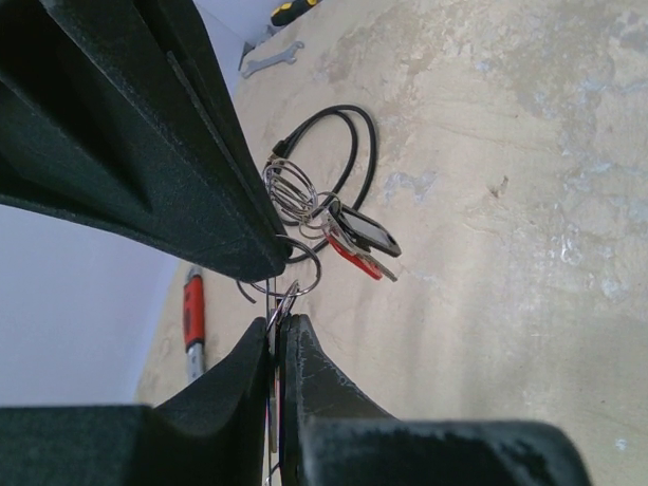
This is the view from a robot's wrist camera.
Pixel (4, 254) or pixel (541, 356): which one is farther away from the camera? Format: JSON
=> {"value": "pixel (4, 254)"}
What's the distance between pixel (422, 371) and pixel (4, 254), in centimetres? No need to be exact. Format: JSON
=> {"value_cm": 57}
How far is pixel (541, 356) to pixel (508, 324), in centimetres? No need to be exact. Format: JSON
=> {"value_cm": 3}
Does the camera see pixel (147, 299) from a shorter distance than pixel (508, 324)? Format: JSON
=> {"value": false}
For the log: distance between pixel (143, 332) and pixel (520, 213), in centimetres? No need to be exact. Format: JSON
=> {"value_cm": 59}
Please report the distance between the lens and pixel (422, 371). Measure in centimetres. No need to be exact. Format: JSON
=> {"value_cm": 32}
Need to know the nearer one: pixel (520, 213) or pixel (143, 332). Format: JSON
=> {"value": "pixel (520, 213)"}
